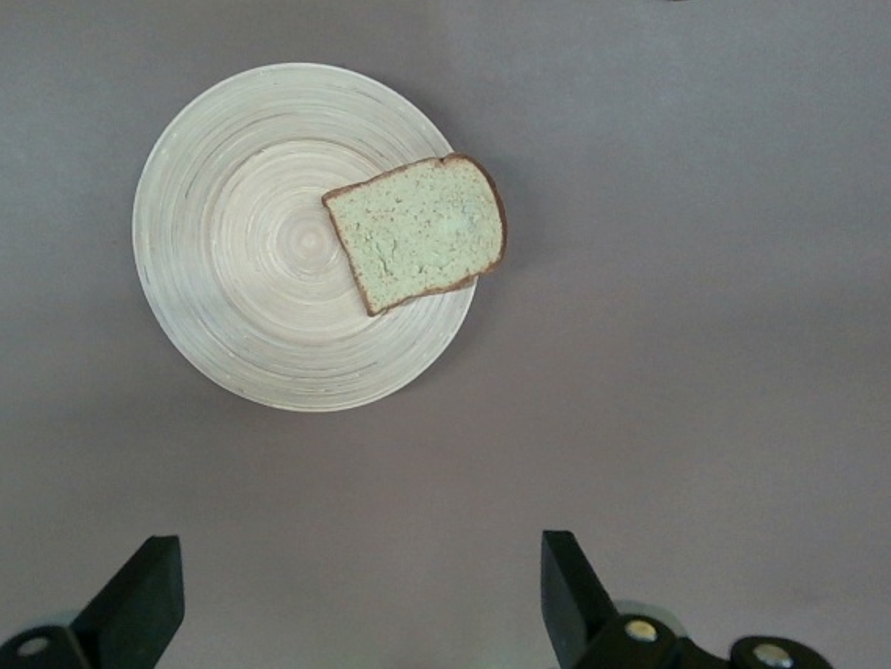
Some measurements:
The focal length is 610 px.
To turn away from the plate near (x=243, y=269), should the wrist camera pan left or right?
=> right
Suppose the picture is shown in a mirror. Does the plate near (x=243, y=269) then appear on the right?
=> yes
